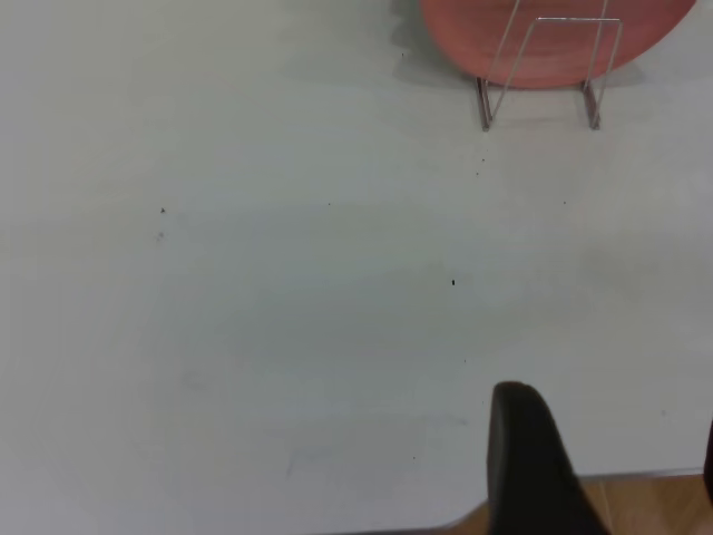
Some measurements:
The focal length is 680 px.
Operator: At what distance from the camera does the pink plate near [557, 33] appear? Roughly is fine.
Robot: About 0.51 m.
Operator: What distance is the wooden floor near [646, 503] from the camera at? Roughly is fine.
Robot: 0.40 m.
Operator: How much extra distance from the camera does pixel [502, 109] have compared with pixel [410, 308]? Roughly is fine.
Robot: The gap is 0.08 m.
